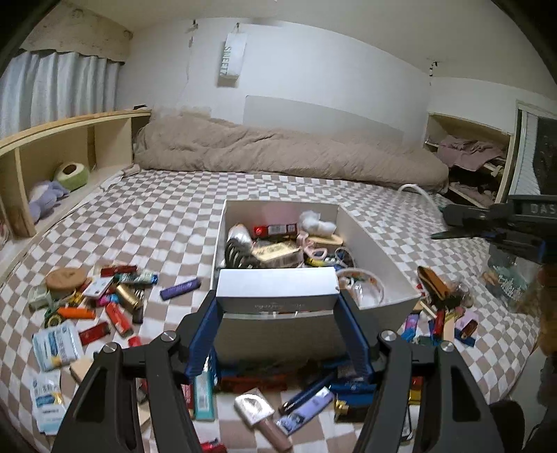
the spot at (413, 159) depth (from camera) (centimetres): 111.6
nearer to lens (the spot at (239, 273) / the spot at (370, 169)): spot at (239, 273)
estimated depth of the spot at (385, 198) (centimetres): 94.5
